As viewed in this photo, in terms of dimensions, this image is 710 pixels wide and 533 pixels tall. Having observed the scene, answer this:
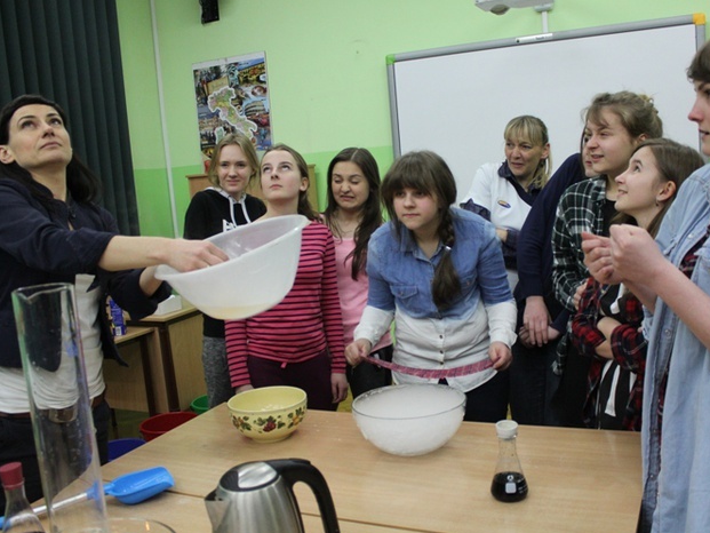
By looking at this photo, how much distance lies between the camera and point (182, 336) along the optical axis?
3.47m

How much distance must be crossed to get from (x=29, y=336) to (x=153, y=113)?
4024mm

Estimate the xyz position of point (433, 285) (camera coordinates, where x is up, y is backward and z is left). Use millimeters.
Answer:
(-55, -1854, -229)

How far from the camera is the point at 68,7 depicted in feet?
12.6

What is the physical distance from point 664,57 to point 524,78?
72 centimetres

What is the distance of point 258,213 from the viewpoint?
8.86 ft

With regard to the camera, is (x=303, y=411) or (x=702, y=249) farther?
(x=303, y=411)

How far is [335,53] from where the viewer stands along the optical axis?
4.08 m

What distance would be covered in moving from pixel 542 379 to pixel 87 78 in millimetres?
3242

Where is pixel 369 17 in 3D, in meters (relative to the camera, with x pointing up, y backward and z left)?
(1.52, -3.93, -0.09)

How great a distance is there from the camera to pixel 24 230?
142cm

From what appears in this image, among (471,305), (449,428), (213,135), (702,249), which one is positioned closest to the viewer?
(702,249)

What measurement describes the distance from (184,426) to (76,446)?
75 centimetres

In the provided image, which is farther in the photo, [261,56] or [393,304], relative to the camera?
[261,56]

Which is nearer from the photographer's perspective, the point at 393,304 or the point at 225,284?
the point at 225,284

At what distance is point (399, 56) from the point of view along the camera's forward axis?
3.84 metres

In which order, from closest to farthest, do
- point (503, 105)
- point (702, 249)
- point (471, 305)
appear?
point (702, 249) → point (471, 305) → point (503, 105)

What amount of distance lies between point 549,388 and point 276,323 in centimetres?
95

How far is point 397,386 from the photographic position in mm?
1541

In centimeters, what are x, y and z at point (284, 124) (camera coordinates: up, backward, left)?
(94, -428, 47)

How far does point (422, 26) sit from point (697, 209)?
117 inches

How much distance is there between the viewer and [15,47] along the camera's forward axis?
11.5 feet

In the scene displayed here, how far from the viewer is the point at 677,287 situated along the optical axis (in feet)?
3.31
